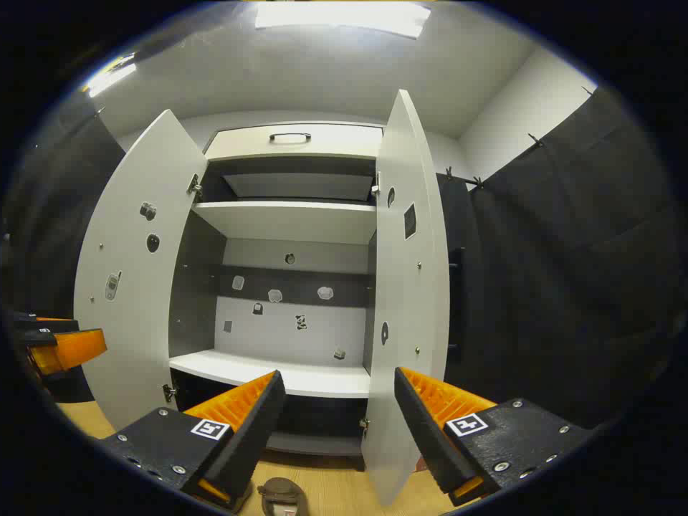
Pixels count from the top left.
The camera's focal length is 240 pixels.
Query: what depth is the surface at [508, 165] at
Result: 77.7 centimeters
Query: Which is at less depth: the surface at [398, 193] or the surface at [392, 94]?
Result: the surface at [398, 193]
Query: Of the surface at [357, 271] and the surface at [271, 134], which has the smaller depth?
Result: the surface at [271, 134]
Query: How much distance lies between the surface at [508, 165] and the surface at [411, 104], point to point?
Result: 86.5 centimeters
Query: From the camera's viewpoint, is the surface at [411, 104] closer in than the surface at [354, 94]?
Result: yes
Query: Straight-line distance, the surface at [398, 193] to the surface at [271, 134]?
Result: 44.7 centimeters
